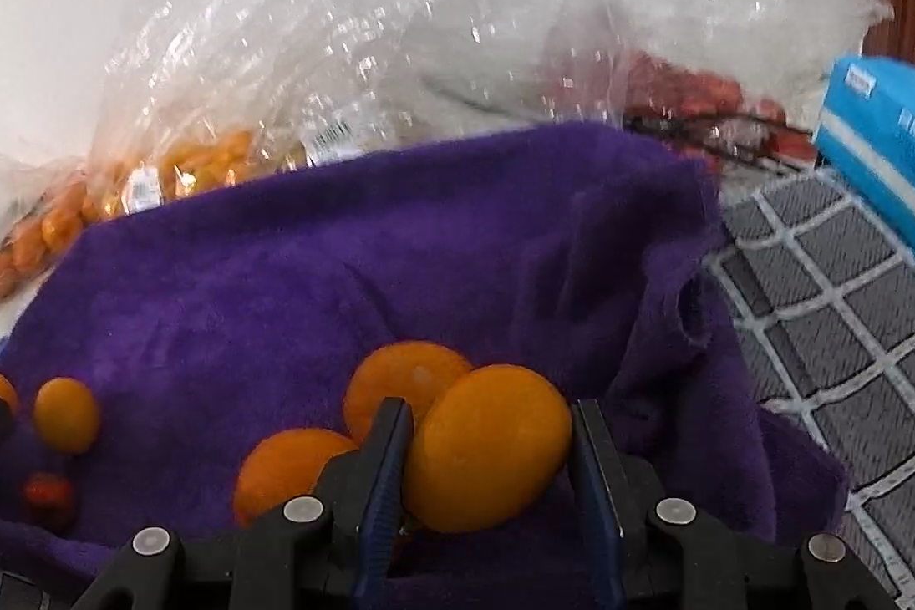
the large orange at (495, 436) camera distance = 99 mm
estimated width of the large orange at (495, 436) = 29 mm
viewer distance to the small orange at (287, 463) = 115 mm
